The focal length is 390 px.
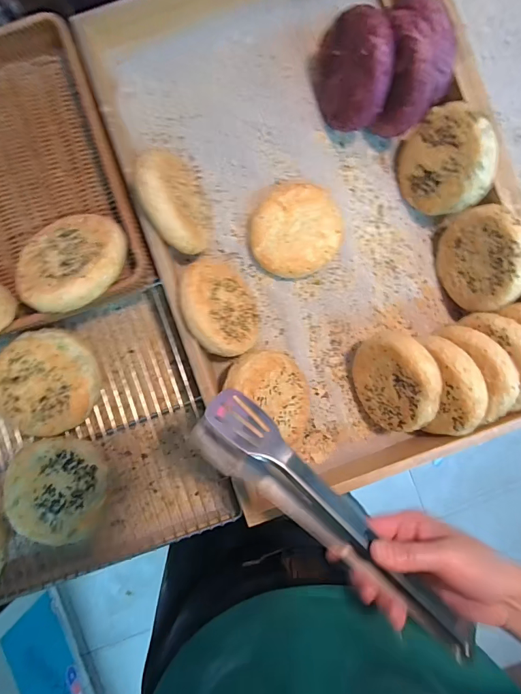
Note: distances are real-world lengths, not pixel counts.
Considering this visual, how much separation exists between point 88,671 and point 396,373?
1411 mm

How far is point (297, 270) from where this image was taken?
1.623 feet

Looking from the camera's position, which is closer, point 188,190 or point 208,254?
point 188,190

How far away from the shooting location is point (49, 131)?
0.480 meters

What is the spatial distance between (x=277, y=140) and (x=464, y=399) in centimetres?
40.0

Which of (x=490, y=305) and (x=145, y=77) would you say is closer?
(x=490, y=305)

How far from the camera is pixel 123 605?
4.226 ft

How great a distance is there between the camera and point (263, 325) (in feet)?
1.705

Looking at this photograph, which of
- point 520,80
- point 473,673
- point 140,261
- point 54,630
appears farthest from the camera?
point 54,630

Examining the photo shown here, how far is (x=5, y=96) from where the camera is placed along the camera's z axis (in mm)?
485

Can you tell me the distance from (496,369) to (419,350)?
79 millimetres

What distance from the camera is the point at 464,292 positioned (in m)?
0.474

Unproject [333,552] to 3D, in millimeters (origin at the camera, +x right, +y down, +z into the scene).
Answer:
(59, 168, 315)

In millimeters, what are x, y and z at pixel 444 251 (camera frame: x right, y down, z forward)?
(234, -121, 499)

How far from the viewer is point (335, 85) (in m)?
0.490

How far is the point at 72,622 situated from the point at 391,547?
1386 millimetres

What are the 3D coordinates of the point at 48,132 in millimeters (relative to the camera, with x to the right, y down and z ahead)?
(-251, -255, 479)

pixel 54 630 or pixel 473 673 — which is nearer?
pixel 473 673

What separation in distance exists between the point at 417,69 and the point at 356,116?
0.078 meters

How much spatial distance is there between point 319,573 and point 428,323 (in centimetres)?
33.4

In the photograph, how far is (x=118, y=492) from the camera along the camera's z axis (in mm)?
509

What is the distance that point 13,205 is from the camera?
0.479 m

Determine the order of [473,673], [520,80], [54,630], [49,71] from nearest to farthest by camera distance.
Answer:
[473,673] → [49,71] → [520,80] → [54,630]
